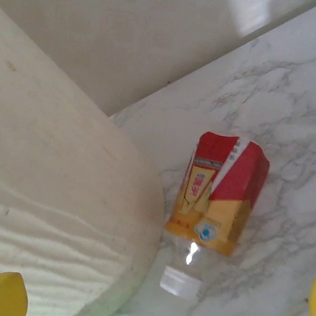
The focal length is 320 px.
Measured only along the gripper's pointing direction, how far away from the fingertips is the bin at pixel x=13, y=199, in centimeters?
Around 8.4 centimeters forward.
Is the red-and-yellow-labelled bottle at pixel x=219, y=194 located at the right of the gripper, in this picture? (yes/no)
Yes
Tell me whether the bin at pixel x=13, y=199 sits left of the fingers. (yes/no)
Yes
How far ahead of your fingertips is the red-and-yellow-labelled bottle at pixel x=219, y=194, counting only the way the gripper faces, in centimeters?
Still 14.0 centimeters.
